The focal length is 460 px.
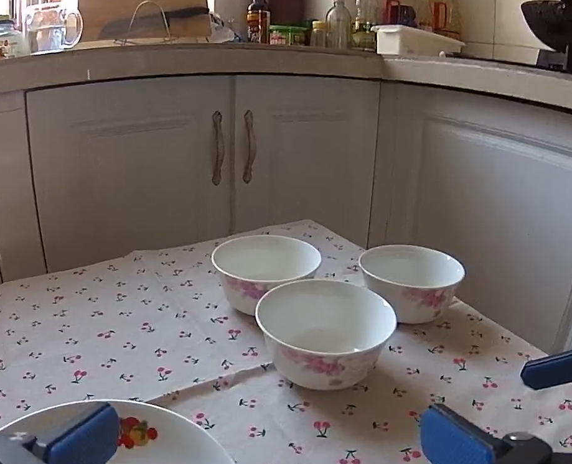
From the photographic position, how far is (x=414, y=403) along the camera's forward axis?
33.0 cm

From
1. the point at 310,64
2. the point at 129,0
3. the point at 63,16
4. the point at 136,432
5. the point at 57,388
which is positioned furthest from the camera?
the point at 129,0

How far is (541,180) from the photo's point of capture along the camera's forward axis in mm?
728

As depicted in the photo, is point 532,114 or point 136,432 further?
point 532,114

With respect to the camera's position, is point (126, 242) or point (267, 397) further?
point (126, 242)

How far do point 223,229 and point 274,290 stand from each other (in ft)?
1.819

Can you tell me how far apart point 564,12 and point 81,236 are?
0.992 m

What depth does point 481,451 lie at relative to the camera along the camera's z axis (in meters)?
0.101

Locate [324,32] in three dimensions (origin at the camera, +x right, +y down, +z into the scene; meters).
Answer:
(0.106, -0.543, 1.174)

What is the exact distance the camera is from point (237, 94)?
84.2 cm

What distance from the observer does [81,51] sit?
2.056 feet

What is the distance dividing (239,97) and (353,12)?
1.845ft

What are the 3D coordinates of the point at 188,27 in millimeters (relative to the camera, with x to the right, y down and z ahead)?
(-246, -543, 1118)

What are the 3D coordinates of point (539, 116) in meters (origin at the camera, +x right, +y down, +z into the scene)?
(0.436, -0.214, 0.703)

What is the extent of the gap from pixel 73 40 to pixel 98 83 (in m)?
0.104

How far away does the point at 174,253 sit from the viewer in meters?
0.586

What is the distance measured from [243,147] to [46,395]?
64.5cm

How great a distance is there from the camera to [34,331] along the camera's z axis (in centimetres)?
40.6

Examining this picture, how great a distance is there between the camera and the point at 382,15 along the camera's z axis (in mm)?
1216

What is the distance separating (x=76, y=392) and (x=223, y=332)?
0.148 meters

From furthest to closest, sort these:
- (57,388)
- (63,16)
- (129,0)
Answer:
1. (129,0)
2. (63,16)
3. (57,388)

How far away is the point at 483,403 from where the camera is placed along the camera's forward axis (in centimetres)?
32.5
